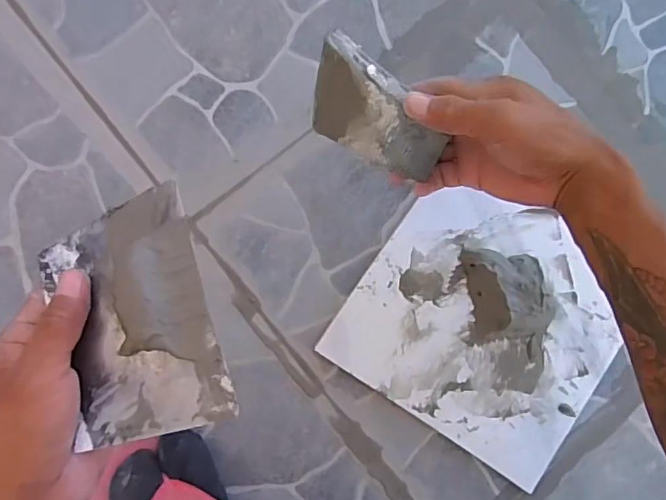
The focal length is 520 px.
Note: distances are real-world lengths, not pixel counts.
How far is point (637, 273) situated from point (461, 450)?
0.268m

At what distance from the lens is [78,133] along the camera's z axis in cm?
47.6

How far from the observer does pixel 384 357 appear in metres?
0.483

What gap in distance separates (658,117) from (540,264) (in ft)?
0.658

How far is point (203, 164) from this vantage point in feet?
1.600

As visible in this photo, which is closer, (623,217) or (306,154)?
(623,217)

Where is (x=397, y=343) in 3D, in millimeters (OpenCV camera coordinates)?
(62, 89, 484)

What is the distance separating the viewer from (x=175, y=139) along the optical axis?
48.5 centimetres

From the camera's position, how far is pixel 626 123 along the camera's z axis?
1.696 feet

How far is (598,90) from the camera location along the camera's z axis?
0.514 meters

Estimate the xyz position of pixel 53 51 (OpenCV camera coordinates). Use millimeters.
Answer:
(-250, -177, 479)

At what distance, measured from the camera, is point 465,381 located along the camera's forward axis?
48.5cm

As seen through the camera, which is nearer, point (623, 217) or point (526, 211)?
point (623, 217)

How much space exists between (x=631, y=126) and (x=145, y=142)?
47.8 centimetres

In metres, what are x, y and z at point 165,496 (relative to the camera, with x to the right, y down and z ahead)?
(-0.137, 0.203, 0.430)

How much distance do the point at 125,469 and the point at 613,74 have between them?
0.589 meters

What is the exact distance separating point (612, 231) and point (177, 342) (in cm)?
26.2

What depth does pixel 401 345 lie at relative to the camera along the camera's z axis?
1.588 feet

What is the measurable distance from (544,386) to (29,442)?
424mm

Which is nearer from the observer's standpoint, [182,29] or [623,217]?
[623,217]

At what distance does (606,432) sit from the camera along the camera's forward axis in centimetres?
50.0
